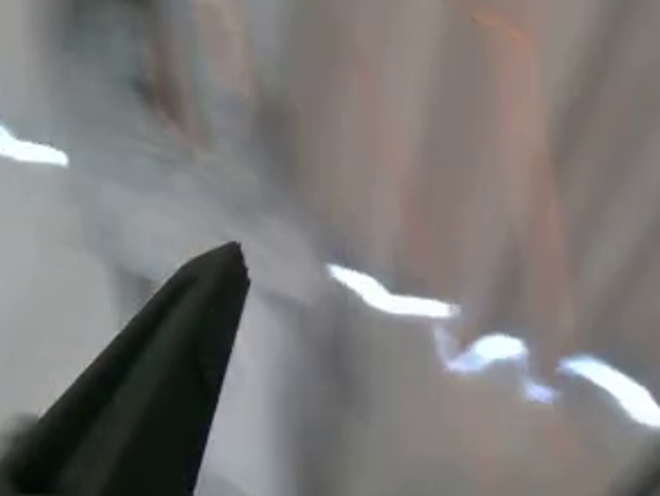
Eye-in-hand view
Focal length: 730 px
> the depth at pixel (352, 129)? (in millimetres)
1215mm.
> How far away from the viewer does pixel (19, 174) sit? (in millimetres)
1573mm.
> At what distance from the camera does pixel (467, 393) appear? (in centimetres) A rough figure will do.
133cm.
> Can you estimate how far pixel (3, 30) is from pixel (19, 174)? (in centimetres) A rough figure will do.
29cm.
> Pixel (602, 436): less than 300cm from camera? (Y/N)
Y.
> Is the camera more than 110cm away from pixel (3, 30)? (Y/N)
Y.
